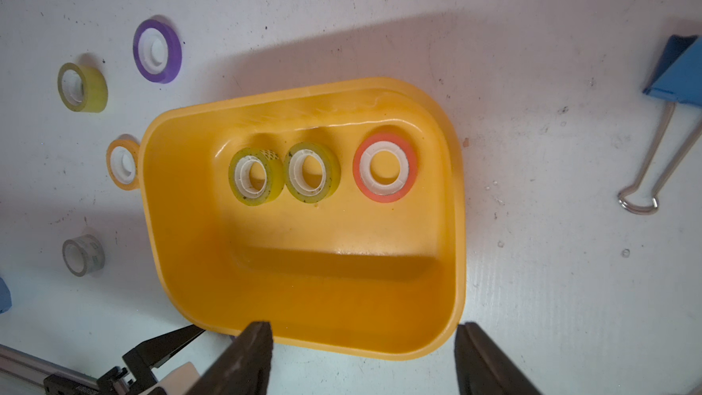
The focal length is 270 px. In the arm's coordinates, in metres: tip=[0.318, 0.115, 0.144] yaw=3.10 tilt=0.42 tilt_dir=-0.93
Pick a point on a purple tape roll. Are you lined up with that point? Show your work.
Purple tape roll: at (157, 51)
Going straight down, the gripper lands at: (417, 229)
Gap right in the picture ≈ -0.262 m
Gap up in the picture ≈ 0.149 m
Picture right, in the arm's axes = (cos(yaw), sin(yaw)) = (cos(3.10), sin(3.10)) = (-0.999, 0.042)
Picture up, in the arm's axes = (-sin(yaw), cos(yaw)) = (-0.042, -0.999)
Move = gap right * picture right + gap up * picture up = -0.262 * (-0.999, 0.042) + 0.149 * (-0.042, -0.999) = (0.255, -0.160) m
Goal = tip + move = (0.318, 0.115) + (0.255, -0.160) = (0.573, -0.045) m
Distance to move = sqrt(0.255^2 + (-0.160)^2) = 0.301 m
Lined up (within 0.02 m)? 0.301 >= 0.02, so no
